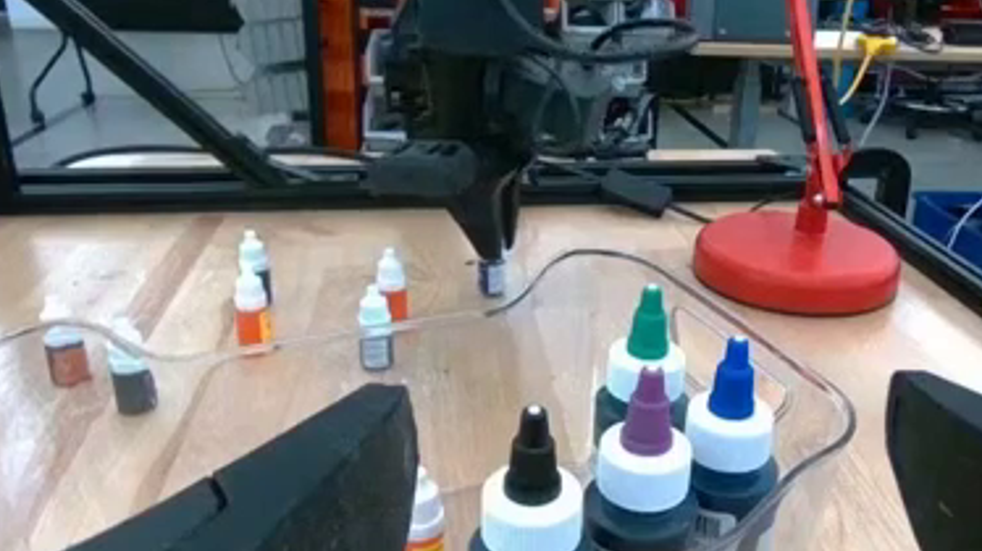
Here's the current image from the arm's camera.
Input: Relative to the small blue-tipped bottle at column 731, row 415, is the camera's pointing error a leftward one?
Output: Yes.
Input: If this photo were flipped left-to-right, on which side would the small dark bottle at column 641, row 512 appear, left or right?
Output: Left.
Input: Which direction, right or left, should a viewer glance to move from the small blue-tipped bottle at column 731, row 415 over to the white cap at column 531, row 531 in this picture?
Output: Left.
